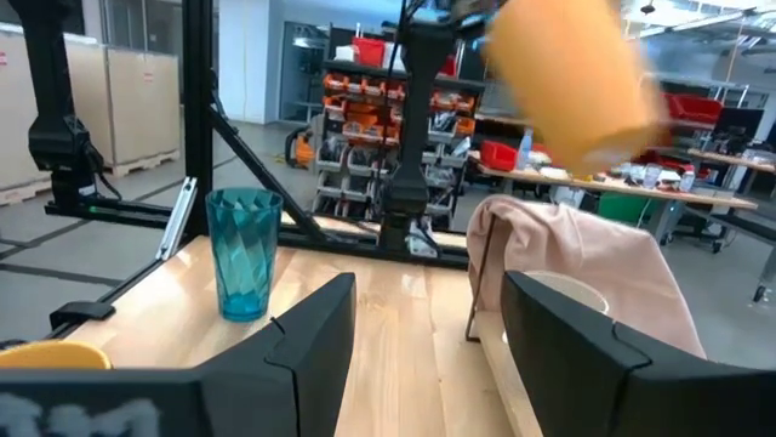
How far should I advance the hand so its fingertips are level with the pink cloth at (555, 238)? Approx. 12.0 inches
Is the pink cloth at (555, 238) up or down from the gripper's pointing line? Down
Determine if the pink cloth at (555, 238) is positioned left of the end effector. No
